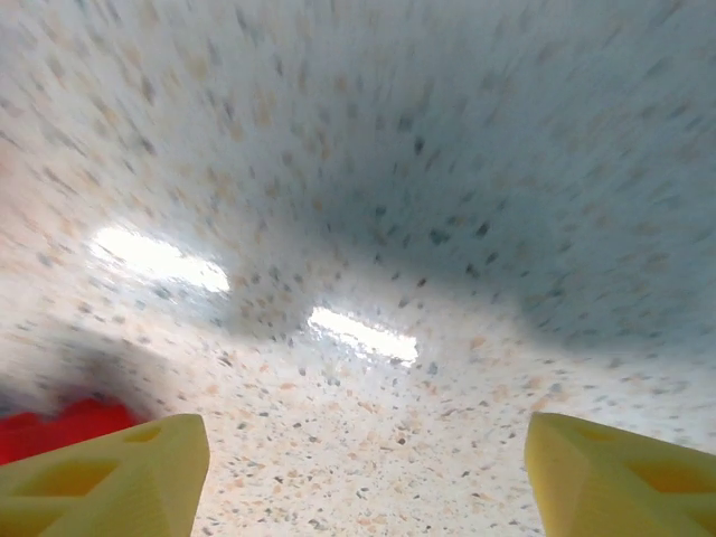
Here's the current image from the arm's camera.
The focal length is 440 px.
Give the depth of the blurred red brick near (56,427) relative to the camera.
Around 0.110 m
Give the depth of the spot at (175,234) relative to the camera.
Around 0.106 m
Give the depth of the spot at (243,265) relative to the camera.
Around 0.108 m
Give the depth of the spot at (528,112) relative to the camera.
Around 0.091 m
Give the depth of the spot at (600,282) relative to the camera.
Around 0.103 m
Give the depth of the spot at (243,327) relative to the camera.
Around 0.114 m
